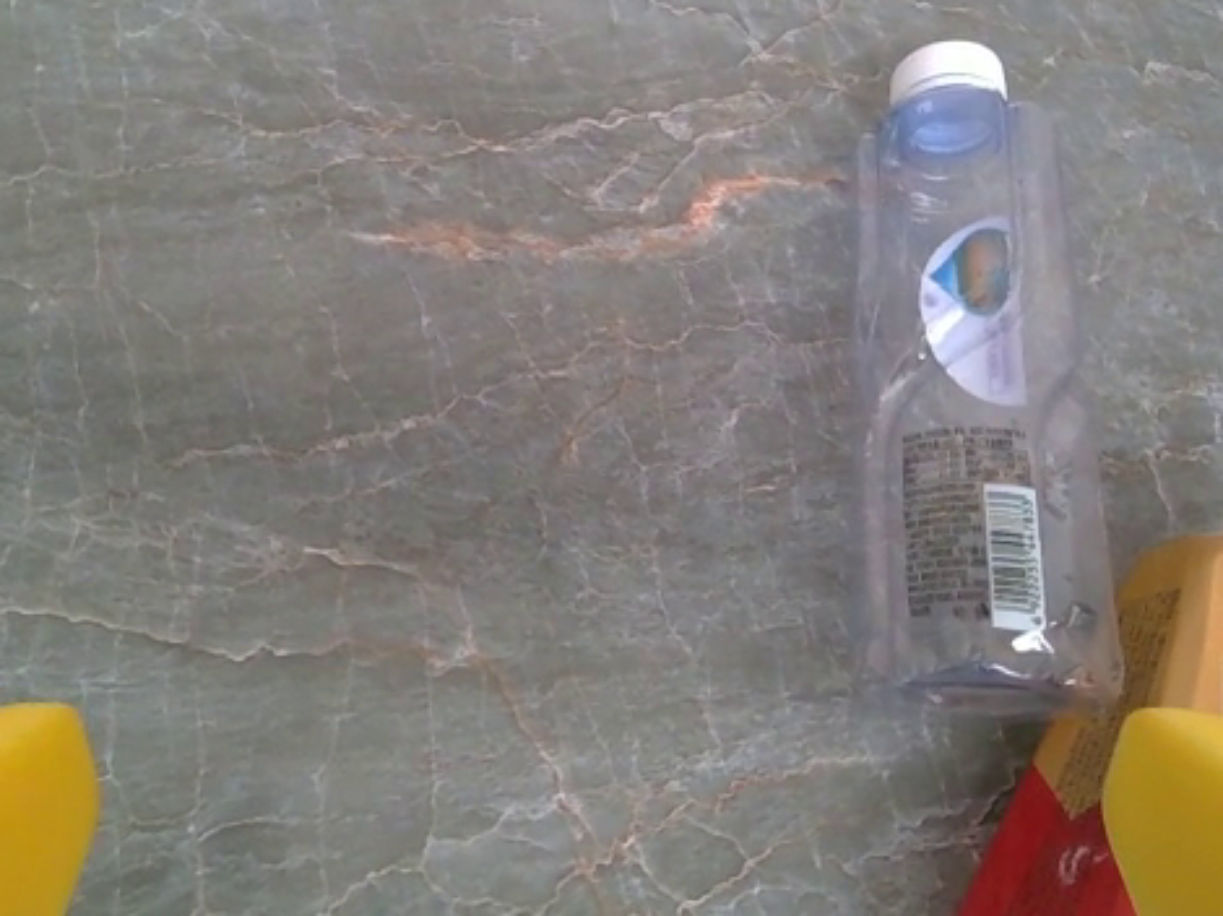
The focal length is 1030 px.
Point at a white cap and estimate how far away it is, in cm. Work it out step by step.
Position in the image: (943, 63)
Edges: (894, 75), (1003, 67)
Span in the image = sqrt((1003 - 894)^2 + (75 - 67)^2) = 109 px
Physical span ≈ 3.0 cm
Depth = focal length * physical span / span in the image = 1030 * 3.0 / 109 = 28.3 cm
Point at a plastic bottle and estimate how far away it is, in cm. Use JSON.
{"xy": [990, 576], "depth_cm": 20.8}
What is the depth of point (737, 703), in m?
0.23
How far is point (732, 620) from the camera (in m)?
0.24
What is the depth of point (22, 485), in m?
0.20
